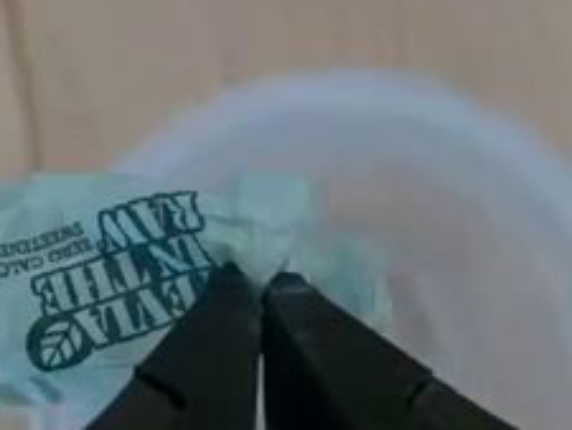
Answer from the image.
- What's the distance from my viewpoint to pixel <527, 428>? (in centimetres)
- 19.6 centimetres.
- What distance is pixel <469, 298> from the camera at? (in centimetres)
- 19.9 centimetres.
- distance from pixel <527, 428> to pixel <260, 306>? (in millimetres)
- 119 millimetres.
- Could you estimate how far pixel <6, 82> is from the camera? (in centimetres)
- 19.7 centimetres.
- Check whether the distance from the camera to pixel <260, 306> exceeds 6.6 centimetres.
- Yes.
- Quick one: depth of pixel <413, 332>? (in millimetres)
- 196 millimetres.
